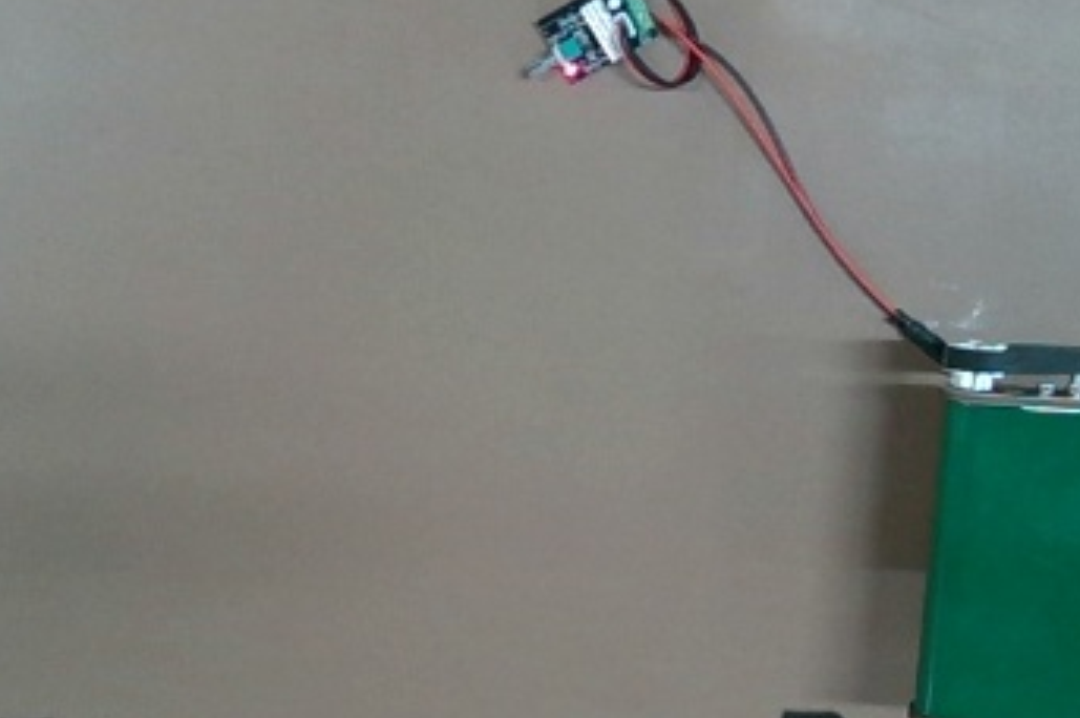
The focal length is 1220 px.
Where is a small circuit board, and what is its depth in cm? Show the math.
Position in the image: (590, 36)
Opposite edges: (527, 67), (644, 4)
Size in pixels = √((644 − 527)² + (67 − 4)²) = 133 px
True size ≈ 6.4 cm
Distance from the camera = focal length × true size / size in pixels = 1220 × 6.4 / 133 = 58.7 cm
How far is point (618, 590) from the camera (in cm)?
62.4
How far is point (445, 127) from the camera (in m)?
0.602
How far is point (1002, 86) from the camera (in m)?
0.599
